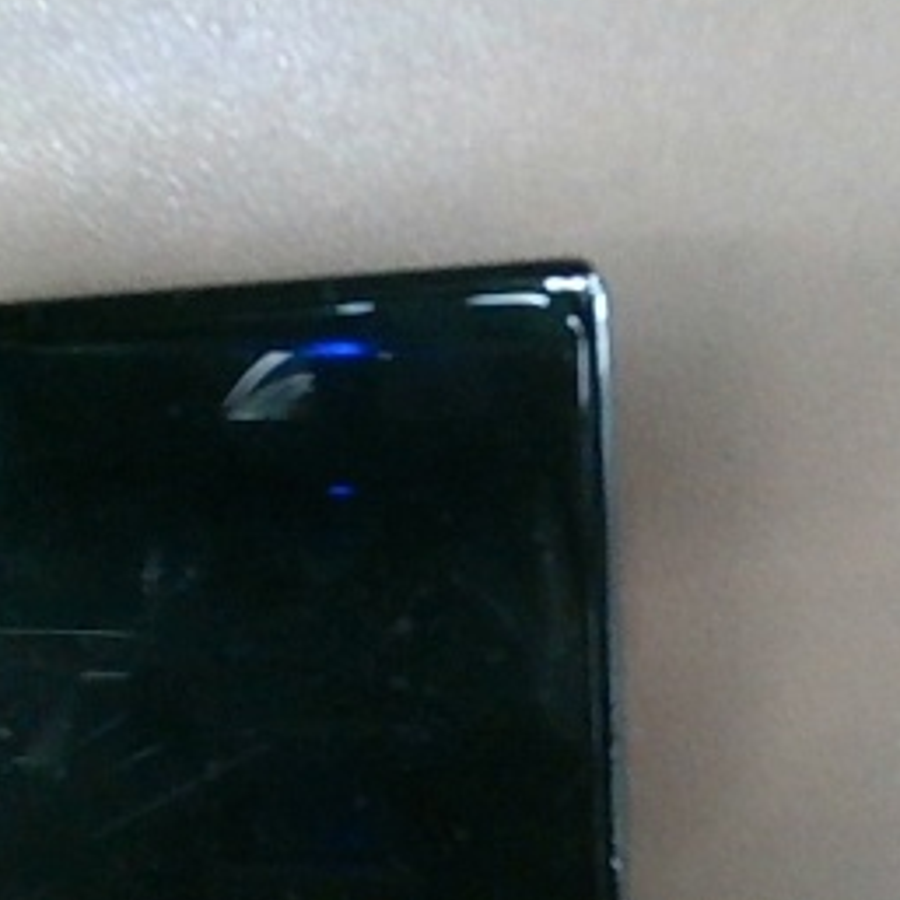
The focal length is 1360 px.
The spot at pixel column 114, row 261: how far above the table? approximately 0.000 m
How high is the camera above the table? approximately 0.125 m
